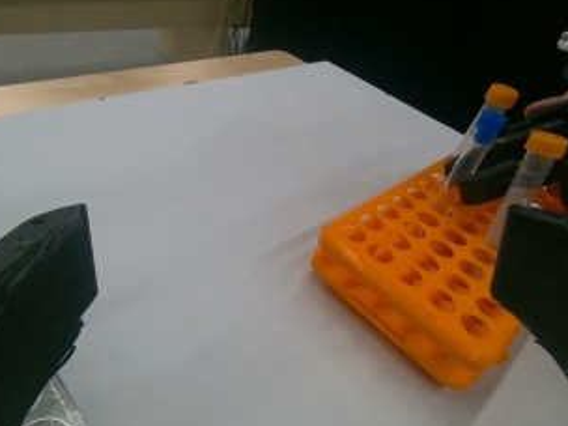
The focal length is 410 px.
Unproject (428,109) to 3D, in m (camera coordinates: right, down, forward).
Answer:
(0.420, -0.304, 1.218)

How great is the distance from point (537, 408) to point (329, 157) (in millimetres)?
277

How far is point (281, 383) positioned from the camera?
23.5 centimetres

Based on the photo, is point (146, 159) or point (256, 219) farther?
point (146, 159)

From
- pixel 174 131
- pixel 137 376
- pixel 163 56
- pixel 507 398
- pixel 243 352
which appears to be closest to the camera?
pixel 137 376

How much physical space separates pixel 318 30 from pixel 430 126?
1.07 meters

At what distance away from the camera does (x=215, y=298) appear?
0.881 ft

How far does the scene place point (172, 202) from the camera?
32.9 centimetres

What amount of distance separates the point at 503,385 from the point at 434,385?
0.05 metres

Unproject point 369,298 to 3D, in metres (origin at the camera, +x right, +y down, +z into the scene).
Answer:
(0.055, 0.055, 0.270)

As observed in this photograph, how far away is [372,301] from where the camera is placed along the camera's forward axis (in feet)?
0.88

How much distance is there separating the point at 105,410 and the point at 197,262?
0.11 metres

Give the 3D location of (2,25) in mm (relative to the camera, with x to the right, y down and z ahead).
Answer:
(-937, -628, 1256)

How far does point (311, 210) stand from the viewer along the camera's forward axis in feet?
1.20

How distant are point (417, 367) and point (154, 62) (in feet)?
7.29

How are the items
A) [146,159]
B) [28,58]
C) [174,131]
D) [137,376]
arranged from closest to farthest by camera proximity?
[137,376]
[146,159]
[174,131]
[28,58]

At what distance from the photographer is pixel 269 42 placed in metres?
1.49

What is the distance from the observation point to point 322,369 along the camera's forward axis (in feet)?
0.82

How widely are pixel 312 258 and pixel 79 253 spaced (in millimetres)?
224

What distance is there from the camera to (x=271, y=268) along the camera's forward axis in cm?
30.2

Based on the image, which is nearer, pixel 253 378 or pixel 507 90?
pixel 253 378

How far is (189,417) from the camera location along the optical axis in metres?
0.21

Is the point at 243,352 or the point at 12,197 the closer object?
the point at 243,352
